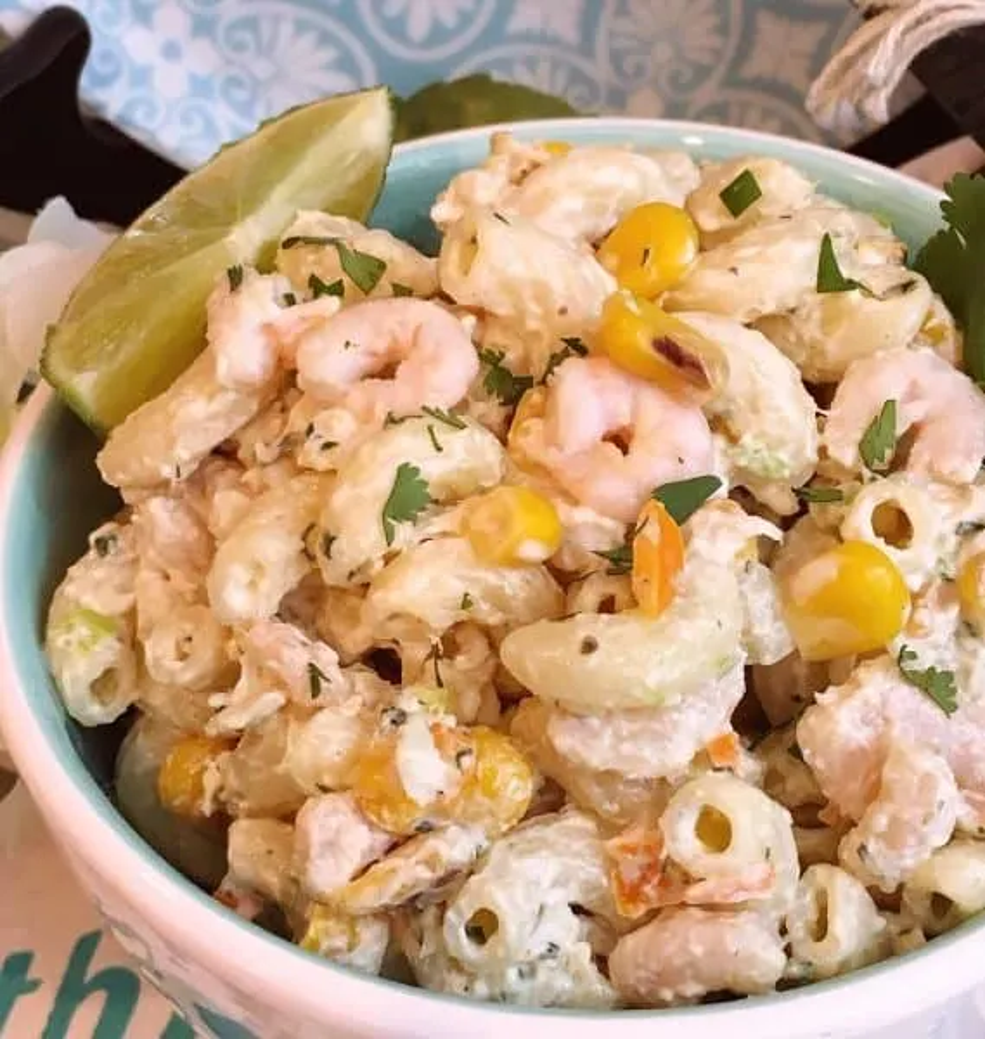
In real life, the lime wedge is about 46 millimeters long.
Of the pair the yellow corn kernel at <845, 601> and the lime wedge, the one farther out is the lime wedge.
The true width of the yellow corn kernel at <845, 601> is 10 millimeters.
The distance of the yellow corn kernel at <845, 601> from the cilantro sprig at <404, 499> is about 42 millimeters.
